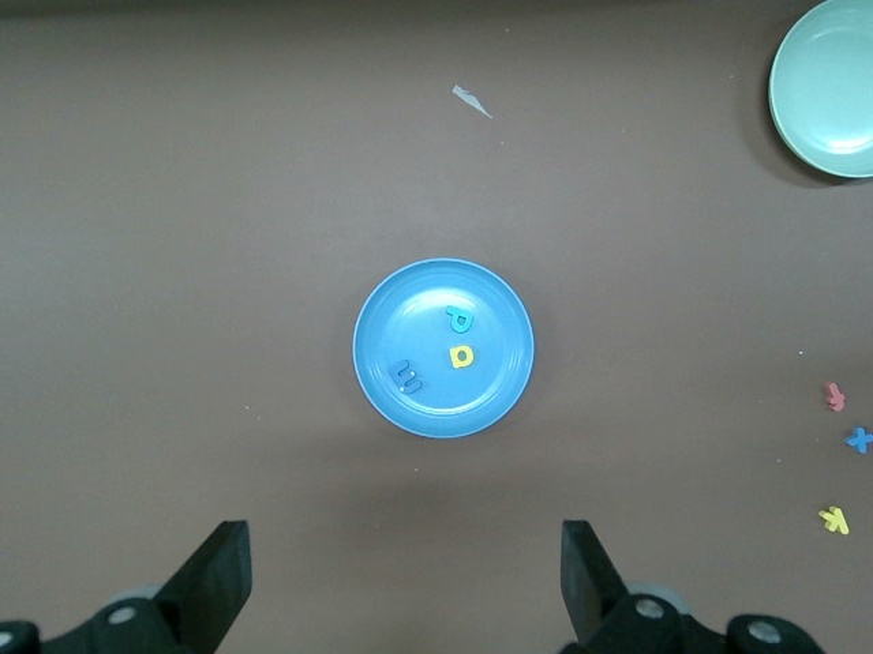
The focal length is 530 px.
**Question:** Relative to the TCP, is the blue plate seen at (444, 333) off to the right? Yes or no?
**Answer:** yes

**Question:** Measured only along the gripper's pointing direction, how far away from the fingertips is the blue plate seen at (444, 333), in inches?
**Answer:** 17.2 in

